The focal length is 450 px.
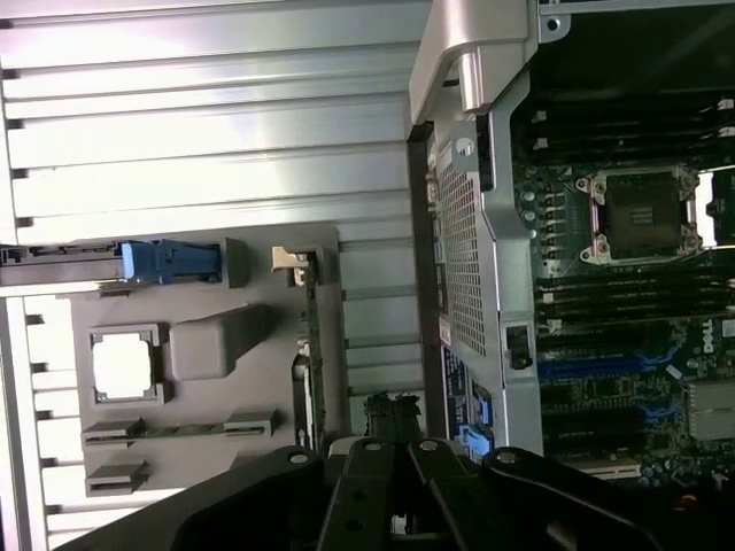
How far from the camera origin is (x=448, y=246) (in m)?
0.302

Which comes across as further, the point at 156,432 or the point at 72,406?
the point at 72,406

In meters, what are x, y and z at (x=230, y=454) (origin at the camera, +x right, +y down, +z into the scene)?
(-0.110, 0.140, 0.365)

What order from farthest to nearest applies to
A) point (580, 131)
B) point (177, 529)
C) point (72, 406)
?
1. point (72, 406)
2. point (580, 131)
3. point (177, 529)

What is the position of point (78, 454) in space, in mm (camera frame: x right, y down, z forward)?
(-240, 144, 373)

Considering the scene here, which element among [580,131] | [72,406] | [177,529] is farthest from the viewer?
[72,406]

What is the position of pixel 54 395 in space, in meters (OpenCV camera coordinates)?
(-0.259, 0.095, 0.371)

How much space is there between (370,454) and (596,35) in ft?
0.778

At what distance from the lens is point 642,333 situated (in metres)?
0.354

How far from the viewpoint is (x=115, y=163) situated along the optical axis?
0.367 meters

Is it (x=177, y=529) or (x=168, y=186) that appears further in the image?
(x=168, y=186)

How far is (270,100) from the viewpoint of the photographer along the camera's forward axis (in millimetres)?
365

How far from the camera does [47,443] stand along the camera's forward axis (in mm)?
372

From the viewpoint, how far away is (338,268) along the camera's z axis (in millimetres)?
367

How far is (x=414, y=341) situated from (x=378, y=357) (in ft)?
0.105

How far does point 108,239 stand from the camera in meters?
0.366

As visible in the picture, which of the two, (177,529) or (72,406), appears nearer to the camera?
(177,529)

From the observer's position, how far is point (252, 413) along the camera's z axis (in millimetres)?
364

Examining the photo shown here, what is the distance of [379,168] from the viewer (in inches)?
14.41

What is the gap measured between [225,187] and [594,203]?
0.292 m

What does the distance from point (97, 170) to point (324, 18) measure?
22.3cm

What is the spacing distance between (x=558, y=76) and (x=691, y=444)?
306 mm

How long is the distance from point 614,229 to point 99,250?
13.82 inches
